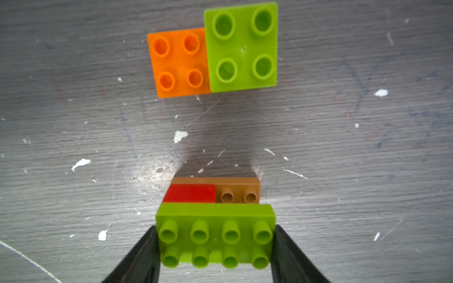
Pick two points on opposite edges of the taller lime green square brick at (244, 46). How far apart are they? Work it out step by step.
Real size ≈ 2.9 cm
Opposite edges: (207, 50), (277, 44)
Apparent size = √((277 - 207)² + (50 - 44)²) = 70 px
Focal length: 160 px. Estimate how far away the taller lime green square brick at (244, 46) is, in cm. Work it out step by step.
Depth = focal length × real size / apparent size = 160 × 2.9 / 70 = 6.6 cm
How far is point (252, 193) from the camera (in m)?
0.106
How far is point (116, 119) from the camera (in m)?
0.104
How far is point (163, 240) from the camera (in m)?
0.080
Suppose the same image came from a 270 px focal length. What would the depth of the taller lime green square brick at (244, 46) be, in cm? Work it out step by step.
Depth = focal length × real size / apparent size = 270 × 2.9 / 70 = 11.2 cm
